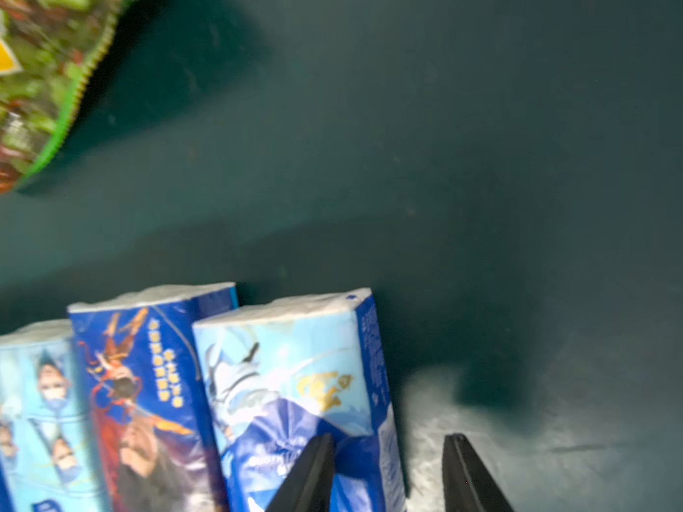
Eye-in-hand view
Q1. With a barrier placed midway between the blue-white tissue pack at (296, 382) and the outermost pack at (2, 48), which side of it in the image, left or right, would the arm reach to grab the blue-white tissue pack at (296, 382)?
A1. right

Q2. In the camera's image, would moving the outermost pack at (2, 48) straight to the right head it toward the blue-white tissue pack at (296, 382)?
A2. yes

